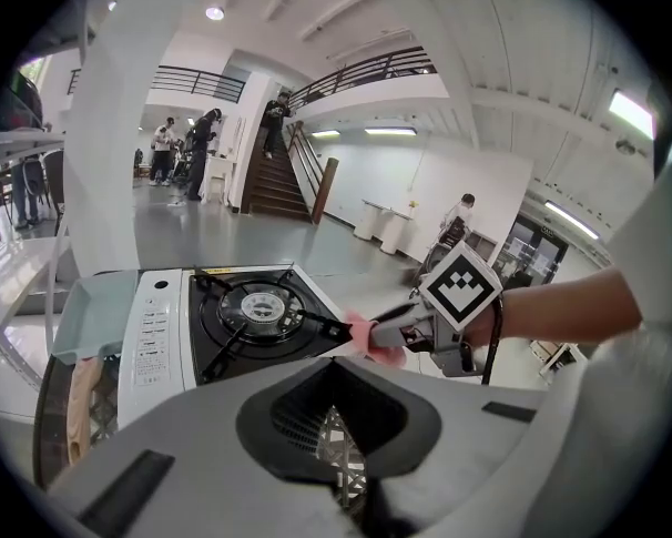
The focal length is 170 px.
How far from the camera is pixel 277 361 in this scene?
0.572ft

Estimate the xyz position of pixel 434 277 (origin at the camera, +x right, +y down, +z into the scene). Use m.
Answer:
(0.104, 0.009, 0.163)

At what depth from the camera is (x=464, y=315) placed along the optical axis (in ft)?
0.48

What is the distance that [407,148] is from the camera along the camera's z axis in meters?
2.80

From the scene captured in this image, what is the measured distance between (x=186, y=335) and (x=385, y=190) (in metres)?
3.71

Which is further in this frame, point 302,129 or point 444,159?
point 302,129

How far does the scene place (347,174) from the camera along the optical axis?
373.5cm

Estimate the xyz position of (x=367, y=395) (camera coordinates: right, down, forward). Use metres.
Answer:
(0.016, 0.062, 0.069)

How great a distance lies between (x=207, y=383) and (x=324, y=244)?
2.33 meters

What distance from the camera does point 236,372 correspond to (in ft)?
0.47

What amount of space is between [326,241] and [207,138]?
2.62 meters

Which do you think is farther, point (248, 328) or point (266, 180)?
point (266, 180)

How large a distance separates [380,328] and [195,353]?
0.756 feet

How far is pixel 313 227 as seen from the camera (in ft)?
9.66

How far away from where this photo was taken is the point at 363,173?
11.403 feet

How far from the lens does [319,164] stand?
10.400ft

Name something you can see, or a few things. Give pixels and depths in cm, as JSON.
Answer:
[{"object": "cloth", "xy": [364, 333], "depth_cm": 23.5}, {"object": "stove", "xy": [236, 322], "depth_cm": 19.8}]

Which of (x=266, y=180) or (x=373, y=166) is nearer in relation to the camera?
(x=266, y=180)
